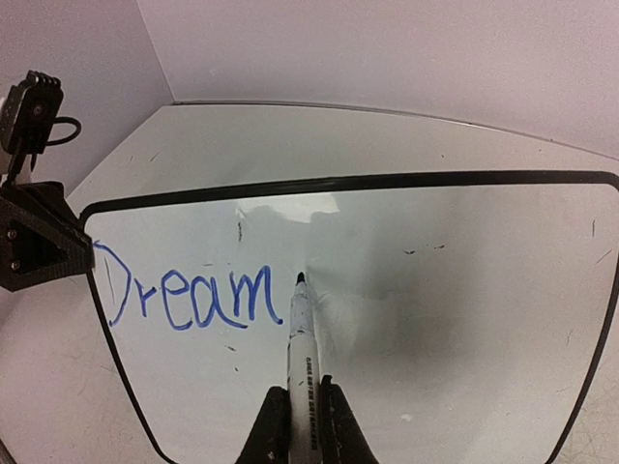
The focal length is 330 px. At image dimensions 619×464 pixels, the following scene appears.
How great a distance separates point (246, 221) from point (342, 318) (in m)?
0.064

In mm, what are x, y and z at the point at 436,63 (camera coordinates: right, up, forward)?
(218, 275, 464)

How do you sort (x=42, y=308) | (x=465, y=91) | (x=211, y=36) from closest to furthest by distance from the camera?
(x=42, y=308), (x=465, y=91), (x=211, y=36)

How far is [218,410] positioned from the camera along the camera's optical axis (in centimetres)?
18.1

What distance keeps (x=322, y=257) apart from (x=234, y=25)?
0.603 m

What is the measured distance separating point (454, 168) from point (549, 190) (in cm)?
32.1

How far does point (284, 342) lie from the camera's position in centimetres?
16.3

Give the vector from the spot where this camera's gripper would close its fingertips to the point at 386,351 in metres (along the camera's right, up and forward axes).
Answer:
(0.039, -0.008, 0.061)

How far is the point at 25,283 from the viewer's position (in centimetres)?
16.3

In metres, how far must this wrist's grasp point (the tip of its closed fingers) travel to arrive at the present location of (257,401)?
0.099

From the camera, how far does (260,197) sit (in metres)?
0.145

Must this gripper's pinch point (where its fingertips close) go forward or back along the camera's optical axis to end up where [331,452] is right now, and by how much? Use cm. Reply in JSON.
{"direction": "back", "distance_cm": 3.3}

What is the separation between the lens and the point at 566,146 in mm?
413

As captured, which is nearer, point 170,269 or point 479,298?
point 479,298

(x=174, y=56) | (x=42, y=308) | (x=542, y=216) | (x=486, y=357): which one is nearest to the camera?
(x=542, y=216)

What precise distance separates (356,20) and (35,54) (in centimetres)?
59.3

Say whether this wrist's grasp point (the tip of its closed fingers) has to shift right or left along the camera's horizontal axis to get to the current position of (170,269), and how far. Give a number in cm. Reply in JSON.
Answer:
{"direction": "left", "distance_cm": 6.9}

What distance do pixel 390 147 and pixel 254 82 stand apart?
0.351 metres

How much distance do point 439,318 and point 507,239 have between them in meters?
0.049

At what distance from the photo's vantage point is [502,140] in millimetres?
443

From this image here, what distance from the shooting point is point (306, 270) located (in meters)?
0.152

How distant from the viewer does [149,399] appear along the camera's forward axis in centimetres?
18.8

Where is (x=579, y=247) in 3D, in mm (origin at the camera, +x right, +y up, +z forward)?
(134, -7, 122)

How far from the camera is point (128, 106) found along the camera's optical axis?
0.673 metres

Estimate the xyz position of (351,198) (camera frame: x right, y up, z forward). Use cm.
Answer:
(2.1, 1.5, 14.1)

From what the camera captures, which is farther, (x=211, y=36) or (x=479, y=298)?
(x=211, y=36)

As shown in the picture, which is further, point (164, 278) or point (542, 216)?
point (164, 278)
